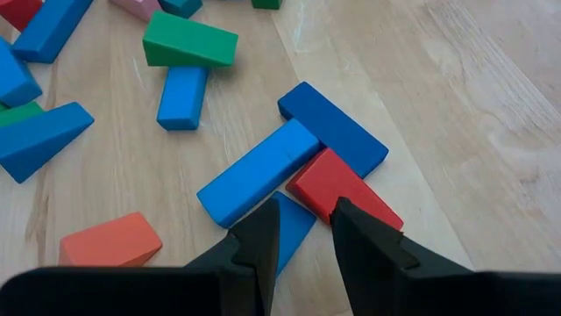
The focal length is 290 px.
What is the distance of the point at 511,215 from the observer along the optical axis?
15.2 cm

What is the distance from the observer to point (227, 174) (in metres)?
0.166

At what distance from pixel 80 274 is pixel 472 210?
17.9cm

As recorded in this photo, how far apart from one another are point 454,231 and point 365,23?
16.4 cm

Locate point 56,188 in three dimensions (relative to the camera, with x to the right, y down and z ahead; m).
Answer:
(-0.154, 0.019, 0.192)

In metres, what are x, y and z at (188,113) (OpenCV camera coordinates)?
(-0.062, -0.031, 0.187)

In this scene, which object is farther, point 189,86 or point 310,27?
point 310,27

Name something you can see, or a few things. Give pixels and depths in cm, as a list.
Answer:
- orange wedge [109,241]: 15.3 cm
- red bar [343,189]: 15.1 cm

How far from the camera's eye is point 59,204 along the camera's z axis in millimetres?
186

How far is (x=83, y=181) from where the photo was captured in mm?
192

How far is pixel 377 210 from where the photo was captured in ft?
0.500

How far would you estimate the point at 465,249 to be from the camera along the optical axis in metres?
0.148

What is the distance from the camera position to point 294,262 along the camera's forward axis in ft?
0.508

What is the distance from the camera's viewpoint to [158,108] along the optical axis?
21.0 cm

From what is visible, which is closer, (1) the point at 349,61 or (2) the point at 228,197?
(2) the point at 228,197

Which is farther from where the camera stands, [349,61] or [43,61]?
[43,61]

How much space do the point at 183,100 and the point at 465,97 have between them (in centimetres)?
18.8

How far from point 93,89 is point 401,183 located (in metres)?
0.240
